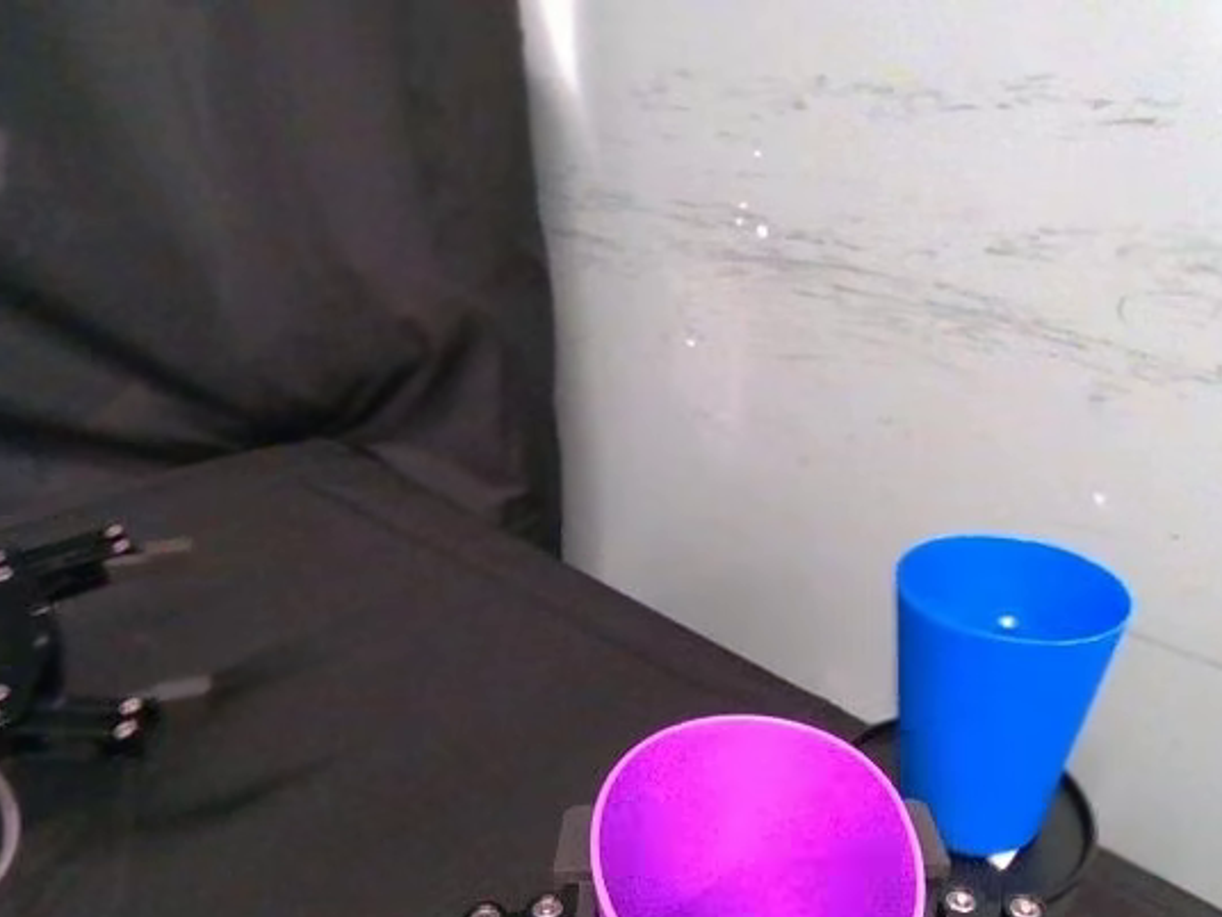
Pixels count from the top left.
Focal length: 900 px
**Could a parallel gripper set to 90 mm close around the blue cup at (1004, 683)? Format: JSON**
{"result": true}

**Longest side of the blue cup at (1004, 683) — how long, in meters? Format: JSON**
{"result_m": 0.094}

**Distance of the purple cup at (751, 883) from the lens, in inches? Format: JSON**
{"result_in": 6.7}

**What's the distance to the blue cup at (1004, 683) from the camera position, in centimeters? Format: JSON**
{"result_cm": 22.8}

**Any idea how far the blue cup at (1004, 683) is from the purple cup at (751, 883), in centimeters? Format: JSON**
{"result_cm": 9.5}

